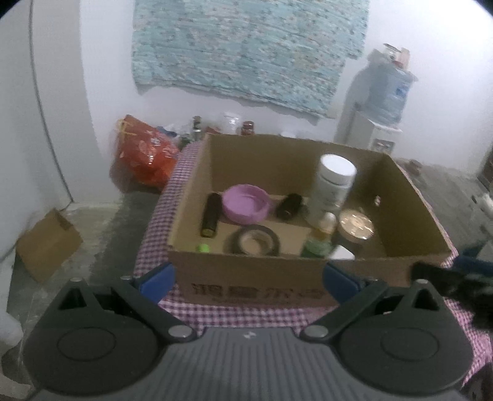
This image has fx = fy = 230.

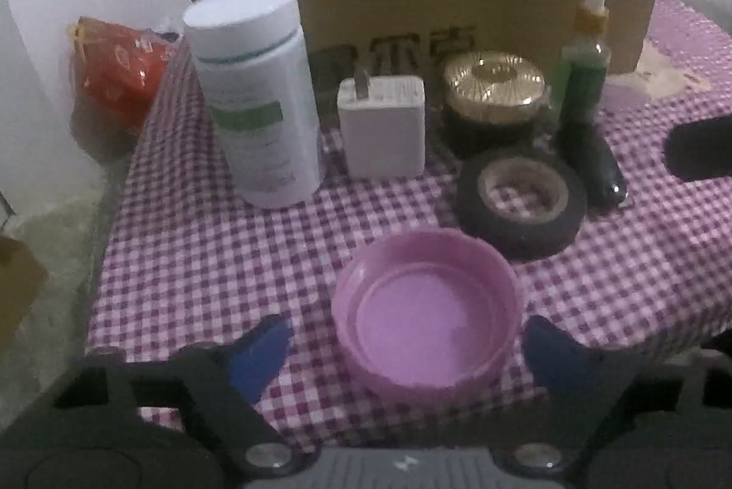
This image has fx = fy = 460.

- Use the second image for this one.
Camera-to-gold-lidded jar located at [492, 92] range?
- Approximately 9.2 inches.
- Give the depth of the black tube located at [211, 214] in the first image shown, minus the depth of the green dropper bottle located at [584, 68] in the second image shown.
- 4.3 inches.
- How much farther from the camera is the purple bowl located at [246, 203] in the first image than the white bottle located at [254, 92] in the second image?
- 8.0 inches.
